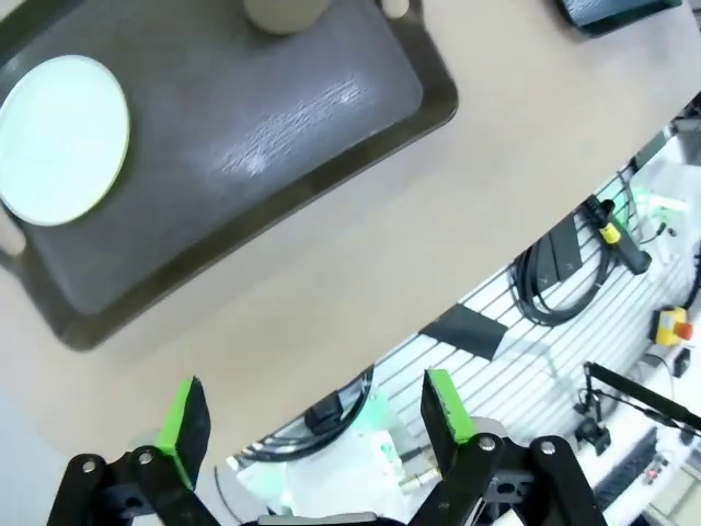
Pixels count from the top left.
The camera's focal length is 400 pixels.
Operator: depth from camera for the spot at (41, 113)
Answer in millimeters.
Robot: 201
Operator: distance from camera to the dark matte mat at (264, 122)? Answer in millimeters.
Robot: 294
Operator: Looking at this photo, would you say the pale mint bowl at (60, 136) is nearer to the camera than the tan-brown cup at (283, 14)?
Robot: yes
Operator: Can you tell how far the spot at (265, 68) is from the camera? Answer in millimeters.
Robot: 285
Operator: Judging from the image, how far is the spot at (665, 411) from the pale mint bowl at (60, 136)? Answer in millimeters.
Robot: 716
